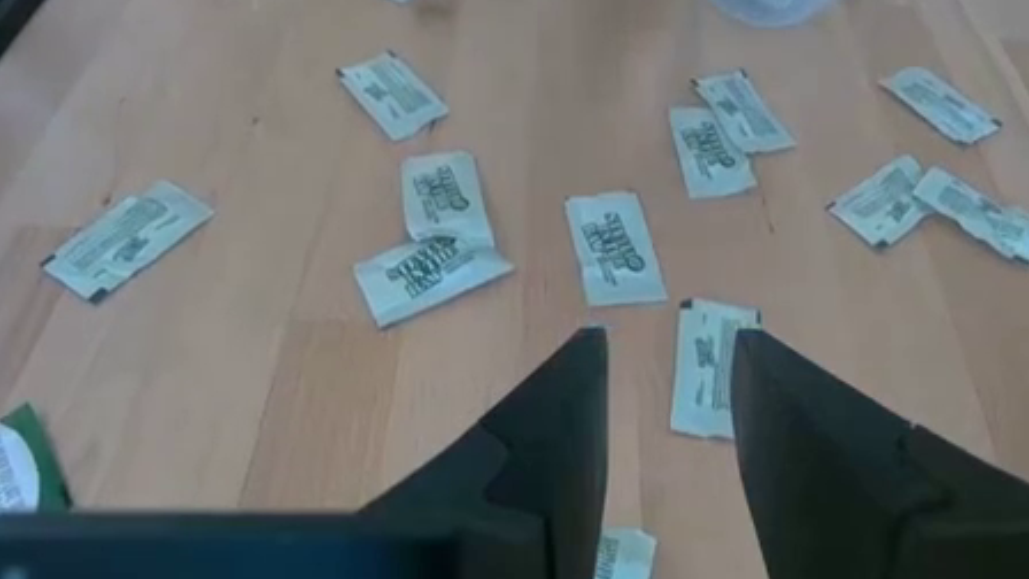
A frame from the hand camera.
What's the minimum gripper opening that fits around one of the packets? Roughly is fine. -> 3 centimetres
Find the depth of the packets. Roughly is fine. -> 34 centimetres
